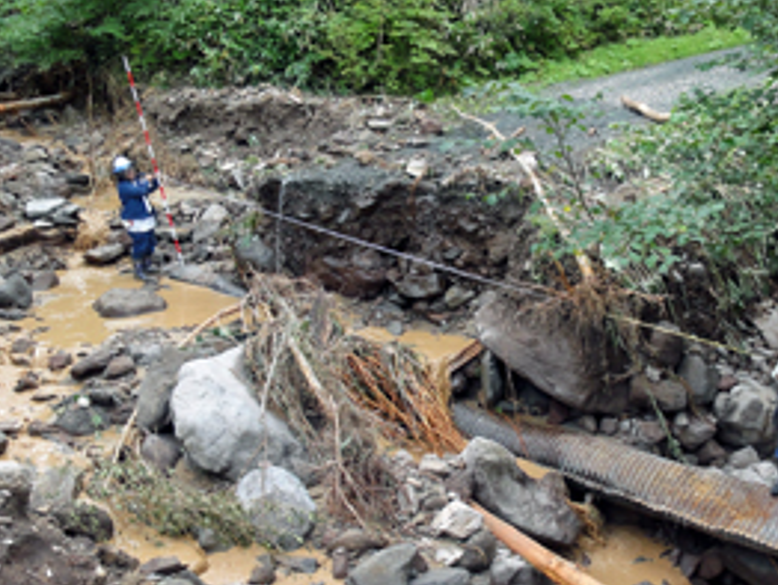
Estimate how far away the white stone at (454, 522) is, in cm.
562.1
